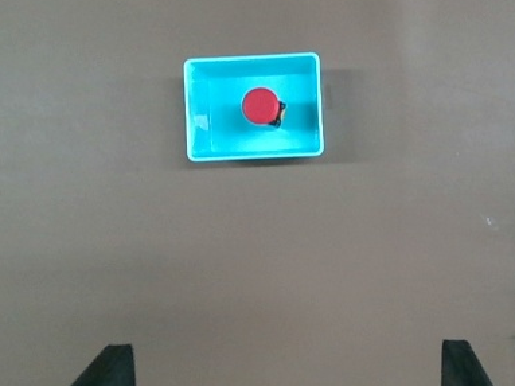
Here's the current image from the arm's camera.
1. Give the two-axis move, ignoring depth, that centers the gripper on the red button. [cm]
Shift it 5.5cm left and 8.3cm up.
2. Quick one: depth of the red button in cm?
About 54.0cm.
